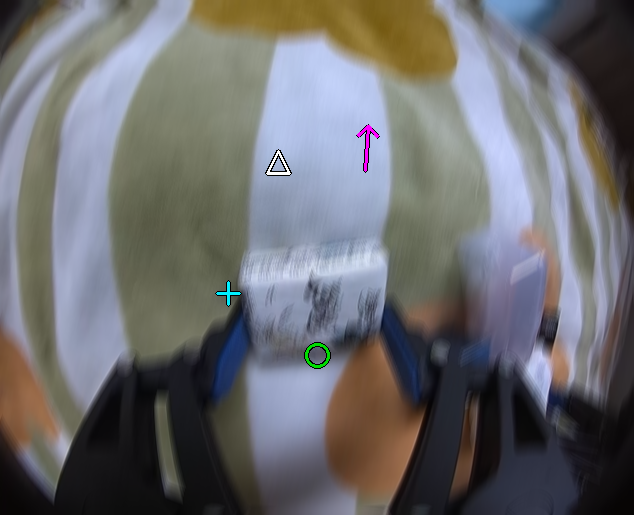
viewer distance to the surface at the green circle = 110 mm.
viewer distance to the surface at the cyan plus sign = 108 mm.
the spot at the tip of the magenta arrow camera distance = 117 mm.
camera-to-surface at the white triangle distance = 111 mm.
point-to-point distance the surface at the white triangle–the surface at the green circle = 95 mm.
